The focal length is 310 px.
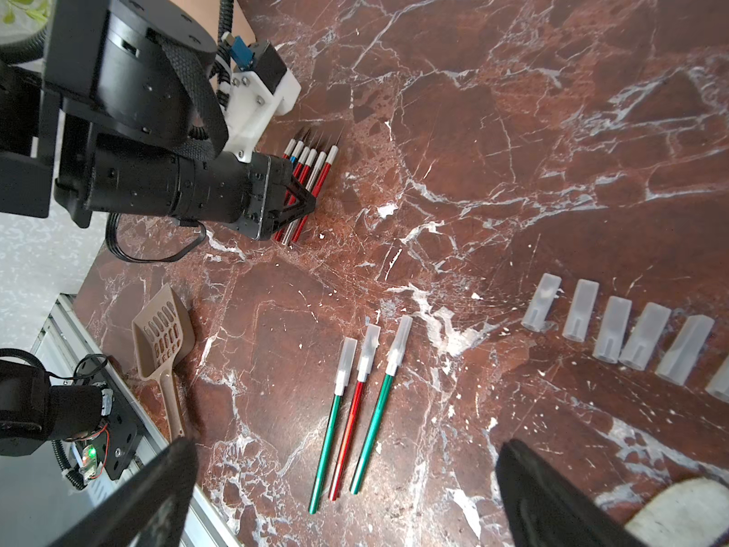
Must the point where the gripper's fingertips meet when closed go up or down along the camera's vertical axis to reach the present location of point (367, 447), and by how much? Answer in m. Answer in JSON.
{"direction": "down", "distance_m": 0.084}

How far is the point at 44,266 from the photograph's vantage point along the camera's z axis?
55.3 centimetres

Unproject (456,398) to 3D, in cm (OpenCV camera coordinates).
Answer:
(7.1, 9.1, 24.6)

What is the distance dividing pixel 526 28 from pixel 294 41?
1.071ft

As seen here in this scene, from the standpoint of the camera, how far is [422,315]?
274mm

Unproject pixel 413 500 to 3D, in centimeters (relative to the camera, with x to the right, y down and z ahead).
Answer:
(3.7, 16.2, 23.8)

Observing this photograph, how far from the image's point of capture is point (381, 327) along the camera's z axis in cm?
28.6

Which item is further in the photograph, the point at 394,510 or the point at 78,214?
the point at 394,510

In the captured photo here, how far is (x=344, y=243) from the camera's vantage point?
1.078ft

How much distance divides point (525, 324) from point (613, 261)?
7.2 cm

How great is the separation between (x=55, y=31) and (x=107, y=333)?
1.596ft

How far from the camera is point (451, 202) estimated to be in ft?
0.956

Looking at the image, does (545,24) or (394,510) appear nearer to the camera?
(394,510)

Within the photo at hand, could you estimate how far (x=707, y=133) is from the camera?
9.00 inches

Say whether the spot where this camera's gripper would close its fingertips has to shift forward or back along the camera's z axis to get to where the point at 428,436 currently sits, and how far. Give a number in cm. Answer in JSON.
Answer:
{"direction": "forward", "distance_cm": 15.2}

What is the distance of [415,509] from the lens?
23.6cm

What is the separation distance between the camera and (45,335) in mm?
564

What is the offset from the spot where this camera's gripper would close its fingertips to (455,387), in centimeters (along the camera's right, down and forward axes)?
(7.7, 3.3, 15.4)

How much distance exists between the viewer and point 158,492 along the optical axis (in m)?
0.072

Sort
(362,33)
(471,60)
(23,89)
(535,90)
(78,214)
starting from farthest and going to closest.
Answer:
(362,33) > (471,60) > (535,90) > (78,214) > (23,89)

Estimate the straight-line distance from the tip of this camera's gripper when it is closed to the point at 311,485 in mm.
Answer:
222

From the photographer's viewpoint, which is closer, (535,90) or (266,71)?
(266,71)

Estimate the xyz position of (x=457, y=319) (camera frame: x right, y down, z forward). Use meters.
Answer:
(0.076, 0.036, 0.261)

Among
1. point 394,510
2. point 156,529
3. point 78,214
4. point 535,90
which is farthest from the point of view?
point 535,90

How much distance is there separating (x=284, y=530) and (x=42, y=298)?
2.165 feet

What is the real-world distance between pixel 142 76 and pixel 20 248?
0.632 m

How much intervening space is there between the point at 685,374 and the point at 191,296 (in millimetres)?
481
